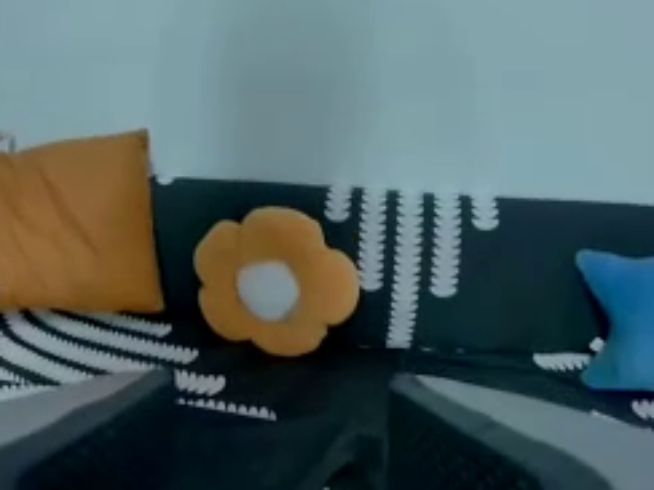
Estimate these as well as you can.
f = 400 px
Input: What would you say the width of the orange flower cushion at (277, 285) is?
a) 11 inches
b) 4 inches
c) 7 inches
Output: a
